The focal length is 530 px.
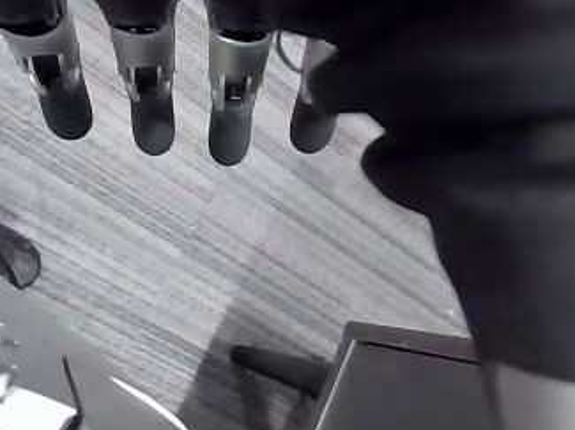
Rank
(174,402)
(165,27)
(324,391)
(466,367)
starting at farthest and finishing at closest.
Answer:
(174,402) → (324,391) → (466,367) → (165,27)

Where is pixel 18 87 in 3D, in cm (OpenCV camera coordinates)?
(-29.2, -13.8, 54.8)

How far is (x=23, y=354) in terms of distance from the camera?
10.8cm

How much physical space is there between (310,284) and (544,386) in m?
0.671

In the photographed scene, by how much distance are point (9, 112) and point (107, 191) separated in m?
0.135

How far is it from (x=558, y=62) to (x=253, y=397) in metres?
0.680

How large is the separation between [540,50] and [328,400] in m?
0.455

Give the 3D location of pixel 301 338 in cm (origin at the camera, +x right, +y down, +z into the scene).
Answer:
(1.7, 16.5, 72.2)

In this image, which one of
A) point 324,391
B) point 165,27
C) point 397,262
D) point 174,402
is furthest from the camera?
point 397,262

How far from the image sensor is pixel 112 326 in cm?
59.4

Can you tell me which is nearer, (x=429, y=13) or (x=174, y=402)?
(x=429, y=13)

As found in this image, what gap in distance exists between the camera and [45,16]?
0.334 ft

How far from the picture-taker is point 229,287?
672 millimetres

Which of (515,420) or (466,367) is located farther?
(466,367)

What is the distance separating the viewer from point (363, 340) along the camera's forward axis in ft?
1.563

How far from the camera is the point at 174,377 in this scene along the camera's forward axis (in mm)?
631

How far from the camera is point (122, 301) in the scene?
0.601m

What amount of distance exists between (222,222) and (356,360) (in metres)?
0.266

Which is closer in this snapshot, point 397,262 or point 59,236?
point 59,236

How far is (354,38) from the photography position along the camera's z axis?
0.062 meters

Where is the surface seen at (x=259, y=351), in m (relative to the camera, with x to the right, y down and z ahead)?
(-0.036, 0.168, 0.660)

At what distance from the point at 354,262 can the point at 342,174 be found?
4.91 inches

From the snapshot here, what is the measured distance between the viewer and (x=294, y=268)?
28.37 inches
